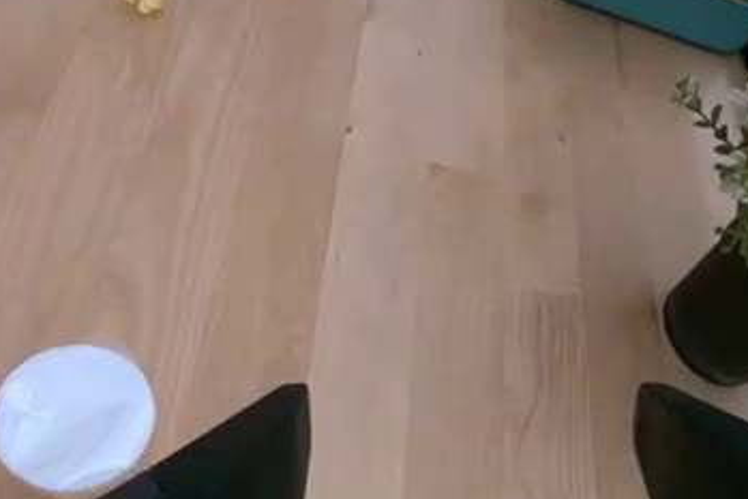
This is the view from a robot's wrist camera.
> How far is the white cap seen at (69, 425) in front of your fingers, counting only the direction they point? No need to be exact.
8 centimeters
> Sighting down the gripper, is the white cap seen at (69, 425) within 5 centimeters of that line? (Y/N)
N
